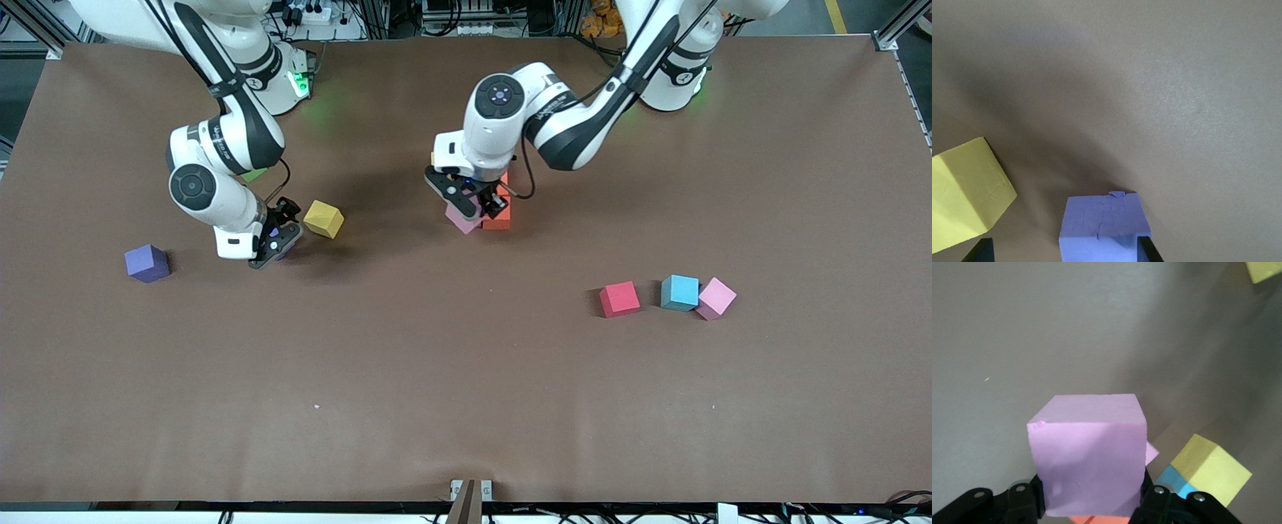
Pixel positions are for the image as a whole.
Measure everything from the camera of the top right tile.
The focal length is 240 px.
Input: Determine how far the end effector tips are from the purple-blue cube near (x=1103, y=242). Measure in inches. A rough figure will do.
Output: Roughly 1 inch.
